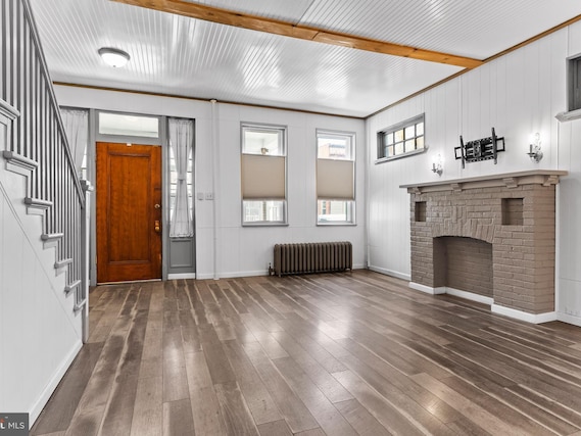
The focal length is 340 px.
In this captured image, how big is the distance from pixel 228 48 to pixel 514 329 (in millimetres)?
4667

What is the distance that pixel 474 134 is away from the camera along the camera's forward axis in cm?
487

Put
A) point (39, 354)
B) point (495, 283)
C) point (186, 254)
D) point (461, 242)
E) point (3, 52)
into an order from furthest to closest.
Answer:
point (186, 254) > point (461, 242) > point (495, 283) > point (39, 354) > point (3, 52)

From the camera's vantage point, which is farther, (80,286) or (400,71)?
(400,71)

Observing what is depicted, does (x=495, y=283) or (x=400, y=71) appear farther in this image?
(x=400, y=71)

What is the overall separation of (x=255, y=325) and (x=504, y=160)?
3800mm

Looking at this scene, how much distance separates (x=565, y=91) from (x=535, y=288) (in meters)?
2.20

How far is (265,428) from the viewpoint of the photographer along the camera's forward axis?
187cm

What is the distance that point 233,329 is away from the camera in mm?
3510

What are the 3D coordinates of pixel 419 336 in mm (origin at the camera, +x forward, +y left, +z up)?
(3311, -1252, -1154)

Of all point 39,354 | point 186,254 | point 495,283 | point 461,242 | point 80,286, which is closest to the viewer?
point 39,354

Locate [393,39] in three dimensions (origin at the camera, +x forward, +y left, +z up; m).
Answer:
(4.25, -1.29, 2.24)

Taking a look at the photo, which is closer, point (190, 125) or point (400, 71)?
point (400, 71)

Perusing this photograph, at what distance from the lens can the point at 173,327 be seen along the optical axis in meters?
3.59

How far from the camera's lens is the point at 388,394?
2234 millimetres

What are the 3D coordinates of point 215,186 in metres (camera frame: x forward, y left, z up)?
(6.36, 1.41, 0.60)

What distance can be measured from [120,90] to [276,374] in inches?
217

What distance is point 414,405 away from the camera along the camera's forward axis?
6.91ft

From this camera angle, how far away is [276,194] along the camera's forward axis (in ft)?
22.4

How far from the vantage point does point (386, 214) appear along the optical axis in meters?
6.82

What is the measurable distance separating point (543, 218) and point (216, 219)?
16.2ft

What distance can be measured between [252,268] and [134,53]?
4086 millimetres

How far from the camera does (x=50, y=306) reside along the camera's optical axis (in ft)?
7.41
